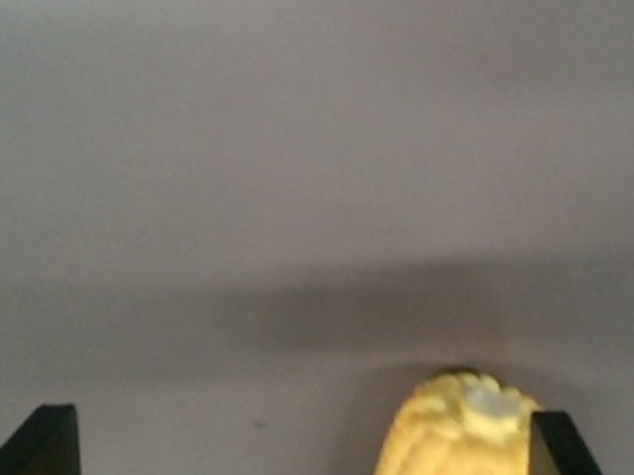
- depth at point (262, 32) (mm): 213
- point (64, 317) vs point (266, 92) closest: point (266, 92)
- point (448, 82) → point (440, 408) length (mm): 93
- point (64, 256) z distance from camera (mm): 247
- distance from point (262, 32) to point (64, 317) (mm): 114
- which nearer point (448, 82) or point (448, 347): point (448, 82)
